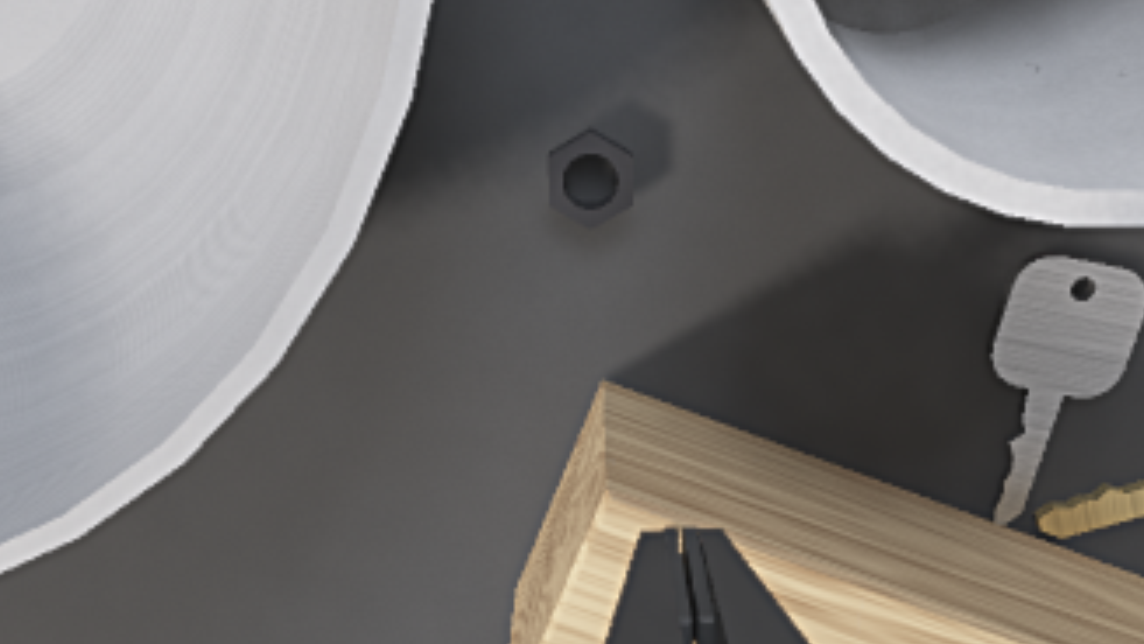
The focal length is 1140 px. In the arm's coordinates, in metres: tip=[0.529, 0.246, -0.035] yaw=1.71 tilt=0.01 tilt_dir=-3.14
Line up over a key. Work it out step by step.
Key: pixel (1058, 351)
Spot straight below the gripper: (677, 535)
Offset right in the picture ≈ 0.065 m
Offset up in the picture ≈ 0.010 m
Picture right, in the arm's axes = (cos(yaw), sin(yaw)) = (cos(1.71), sin(1.71)) = (-0.139, 0.990)
Picture up, in the arm's axes = (-sin(yaw), cos(yaw)) = (-0.990, -0.139)
Move = offset right × picture right + offset up × picture up = 0.065 × (-0.139, 0.990) + 0.010 × (-0.990, -0.139) = (-0.019, 0.063) m
Target = tip + move = (0.529, 0.246) + (-0.019, 0.063) = (0.510, 0.309) m
Length of the move = √((-0.019)² + 0.063²) = 0.066 m
Lined up already (within 0.02 m)? 0.066 ≥ 0.02, so no
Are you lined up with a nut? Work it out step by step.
Nut: pixel (610, 201)
Spot straight below the gripper: (677, 535)
Offset right in the picture ≈ -0.007 m
Offset up in the picture ≈ 0.037 m
Picture right, in the arm's axes = (cos(yaw), sin(yaw)) = (cos(1.71), sin(1.71)) = (-0.139, 0.990)
Picture up, in the arm's axes = (-sin(yaw), cos(yaw)) = (-0.990, -0.139)
Move = offset right × picture right + offset up × picture up = -0.007 × (-0.139, 0.990) + 0.037 × (-0.990, -0.139) = (-0.036, -0.012) m
Target = tip + move = (0.529, 0.246) + (-0.036, -0.012) = (0.493, 0.234) m
Length of the move = √((-0.036)² + (-0.012)²) = 0.038 m
Lined up (within 0.02 m)? 0.038 ≥ 0.02, so no
